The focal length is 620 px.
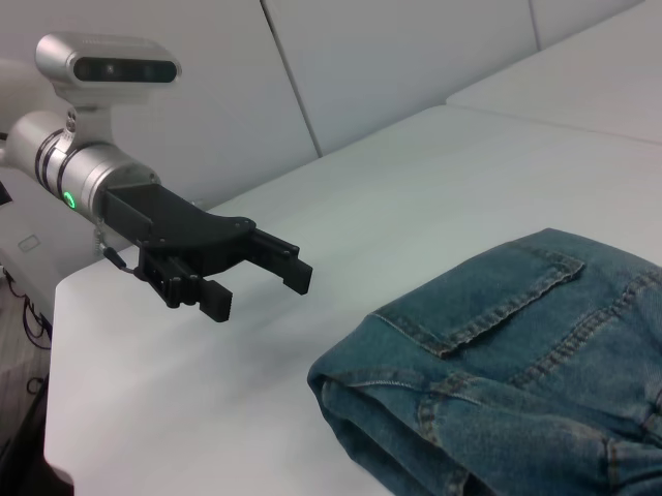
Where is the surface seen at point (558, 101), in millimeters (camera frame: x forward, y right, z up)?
(754, 263, 177)

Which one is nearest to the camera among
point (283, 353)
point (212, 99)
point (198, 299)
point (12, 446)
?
point (198, 299)

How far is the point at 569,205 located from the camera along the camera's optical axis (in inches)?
20.81

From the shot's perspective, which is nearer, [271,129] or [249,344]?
[249,344]

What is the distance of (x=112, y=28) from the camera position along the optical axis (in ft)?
2.429

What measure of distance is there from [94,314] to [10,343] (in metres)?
2.329

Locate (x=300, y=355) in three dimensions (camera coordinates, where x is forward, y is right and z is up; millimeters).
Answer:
(475, -28, -81)

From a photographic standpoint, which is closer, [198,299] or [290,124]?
[198,299]

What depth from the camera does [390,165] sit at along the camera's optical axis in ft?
2.525

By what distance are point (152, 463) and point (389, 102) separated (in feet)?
2.061

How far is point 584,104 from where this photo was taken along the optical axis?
0.712 m

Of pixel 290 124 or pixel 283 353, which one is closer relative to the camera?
pixel 283 353

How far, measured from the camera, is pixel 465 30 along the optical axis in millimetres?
894

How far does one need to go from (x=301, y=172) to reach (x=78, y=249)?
12.54 inches

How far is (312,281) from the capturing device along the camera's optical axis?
57.2 centimetres

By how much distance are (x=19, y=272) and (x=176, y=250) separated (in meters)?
1.473

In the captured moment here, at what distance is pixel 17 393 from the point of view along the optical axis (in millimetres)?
2275

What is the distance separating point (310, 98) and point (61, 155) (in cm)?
46.6

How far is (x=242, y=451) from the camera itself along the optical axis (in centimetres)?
40.3

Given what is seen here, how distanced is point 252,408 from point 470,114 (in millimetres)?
547

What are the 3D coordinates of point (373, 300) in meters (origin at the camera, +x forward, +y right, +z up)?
(0.508, 0.029, -0.041)

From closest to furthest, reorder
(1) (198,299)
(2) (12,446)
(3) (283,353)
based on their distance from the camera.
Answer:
(1) (198,299) < (3) (283,353) < (2) (12,446)

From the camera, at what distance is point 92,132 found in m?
0.449
